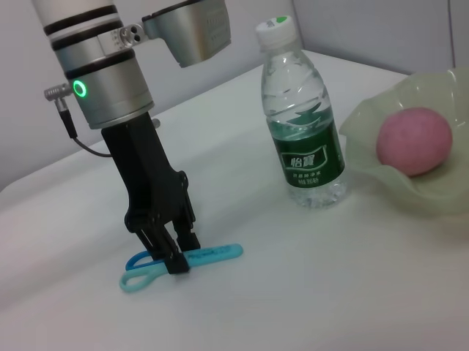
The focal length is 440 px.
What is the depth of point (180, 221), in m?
0.42
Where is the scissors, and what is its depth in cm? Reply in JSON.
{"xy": [199, 257], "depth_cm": 42.3}
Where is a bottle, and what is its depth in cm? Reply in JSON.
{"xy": [295, 95], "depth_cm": 37.1}
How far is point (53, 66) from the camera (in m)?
0.73
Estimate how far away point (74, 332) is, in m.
0.40
